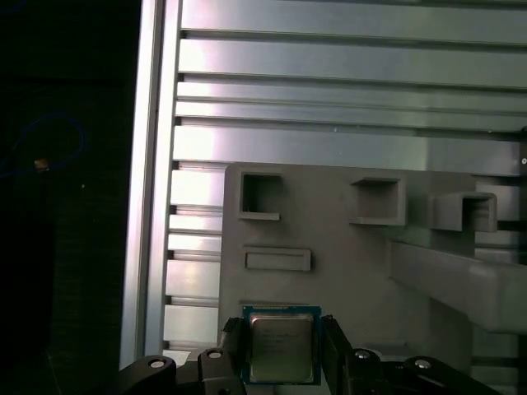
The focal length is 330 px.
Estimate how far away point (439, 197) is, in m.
0.267
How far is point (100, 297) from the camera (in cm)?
113.7
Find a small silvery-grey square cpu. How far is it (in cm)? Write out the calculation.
Location: (282, 336)
Opposite edges: (251, 347), (312, 347)
Size in pixels = 312 − 251 = 61 px
Actual size ≈ 2.7 cm
Depth = focal length × actual size ÷ size in pixels = 330 × 2.7 ÷ 61 = 14.6 cm
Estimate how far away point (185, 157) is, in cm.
29.0
